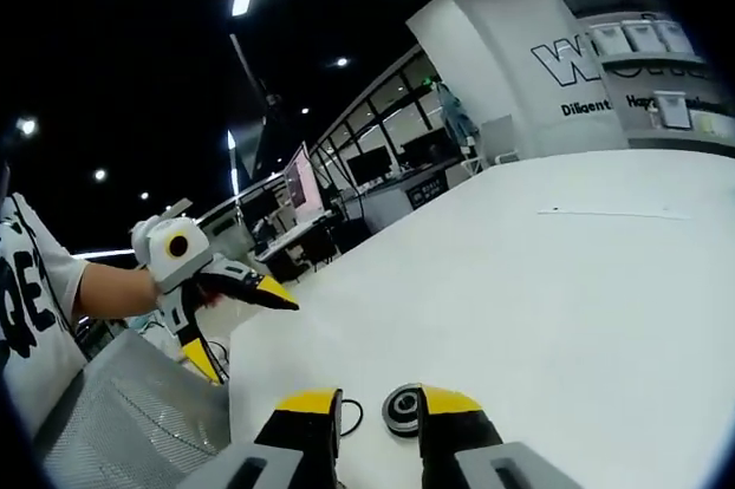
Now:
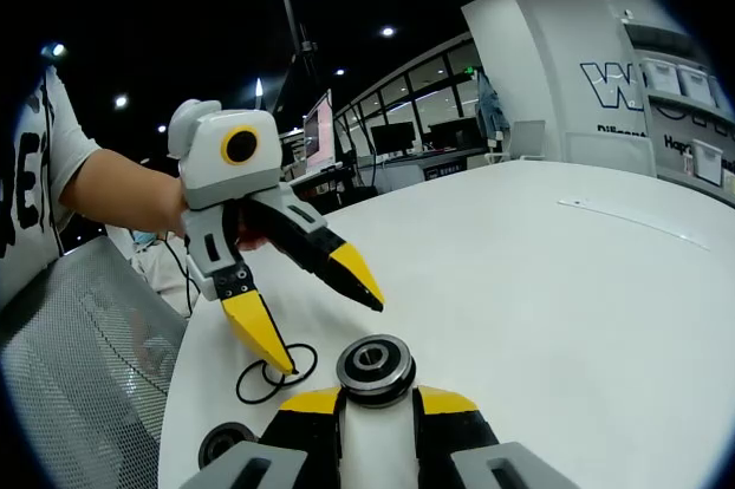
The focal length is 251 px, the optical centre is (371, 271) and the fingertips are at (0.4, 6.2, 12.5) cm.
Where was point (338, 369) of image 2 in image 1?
[383, 415]
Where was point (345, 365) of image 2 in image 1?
[389, 412]
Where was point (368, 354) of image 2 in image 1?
[404, 401]
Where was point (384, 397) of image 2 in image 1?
[417, 431]
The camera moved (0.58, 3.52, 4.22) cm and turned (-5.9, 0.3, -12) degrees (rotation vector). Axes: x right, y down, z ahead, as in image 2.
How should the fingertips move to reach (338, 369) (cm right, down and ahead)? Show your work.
In image 1: (383, 415)
Lens distortion: large, but it mostly cancels out here
Corrected for the turn = (383, 415) rotated by (5.9, -0.3, 12) degrees = (355, 382)
Disparity in x = 355 − 338 = 17 px
Pixels from centre = 355 − 371 = -16 px
Depth = (focal length × move right − pixels from centre × move ahead) ÷ disparity = (251 × 0.58 − (-16) × 4.22) ÷ 17 = (145.58 − (-67.52)) ÷ 17 = 213.1 ÷ 17 = 12.5 cm
Right of the camera ≈ -1.8 cm
Down from the camera ≈ 5.2 cm
Offset = (right, down, depth) − fingertips = (-1.8, 5.2, 12.5) − (0.4, 6.2, 12.5) = (-2.2, -1.0, 0.0) cm
If I closed now, would that point be between the fingertips? maybe
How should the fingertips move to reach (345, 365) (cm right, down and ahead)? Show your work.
In image 1: (389, 412)
Lens distortion: too large to triangulate
Depth by eye ≈ 13.1 cm
Right of the camera ≈ -1.4 cm
Down from the camera ≈ 5.2 cm
Offset = (right, down, depth) − fingertips = (-1.4, 5.2, 13.1) − (0.4, 6.2, 12.5) = (-1.8, -1.0, 0.6) cm
If I closed now, would that point be between the fingertips? maybe
